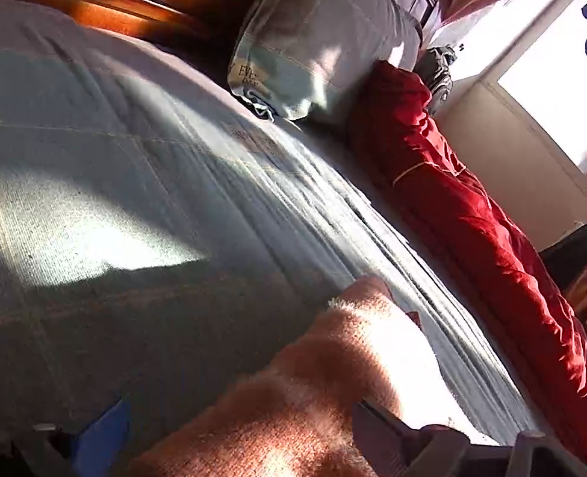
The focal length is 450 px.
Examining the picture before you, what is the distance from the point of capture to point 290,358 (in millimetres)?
199

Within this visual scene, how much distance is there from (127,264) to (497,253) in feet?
2.465

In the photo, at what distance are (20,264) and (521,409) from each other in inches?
27.53

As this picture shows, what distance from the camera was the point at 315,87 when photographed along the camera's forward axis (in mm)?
795

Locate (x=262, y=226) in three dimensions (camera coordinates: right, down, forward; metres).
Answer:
(-0.028, -0.011, 0.400)

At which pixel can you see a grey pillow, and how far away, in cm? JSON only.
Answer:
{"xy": [319, 43], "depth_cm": 72.9}

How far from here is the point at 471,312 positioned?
2.443 ft

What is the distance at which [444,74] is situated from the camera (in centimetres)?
159.6

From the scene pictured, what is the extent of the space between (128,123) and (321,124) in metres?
0.582

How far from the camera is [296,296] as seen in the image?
1.153ft

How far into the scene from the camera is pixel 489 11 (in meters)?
1.749

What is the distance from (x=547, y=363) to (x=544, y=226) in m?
1.707

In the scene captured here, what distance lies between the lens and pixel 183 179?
1.188ft

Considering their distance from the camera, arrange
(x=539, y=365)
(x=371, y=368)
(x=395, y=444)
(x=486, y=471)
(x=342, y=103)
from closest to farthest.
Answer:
(x=486, y=471) → (x=395, y=444) → (x=371, y=368) → (x=539, y=365) → (x=342, y=103)

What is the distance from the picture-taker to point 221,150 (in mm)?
469

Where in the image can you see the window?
(557, 62)

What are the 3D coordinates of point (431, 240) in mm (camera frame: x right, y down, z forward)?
(265, -1, 842)

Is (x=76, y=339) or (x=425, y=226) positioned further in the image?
(x=425, y=226)

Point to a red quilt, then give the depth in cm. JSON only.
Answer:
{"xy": [518, 277], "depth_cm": 79.8}

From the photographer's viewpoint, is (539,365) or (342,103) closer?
(539,365)
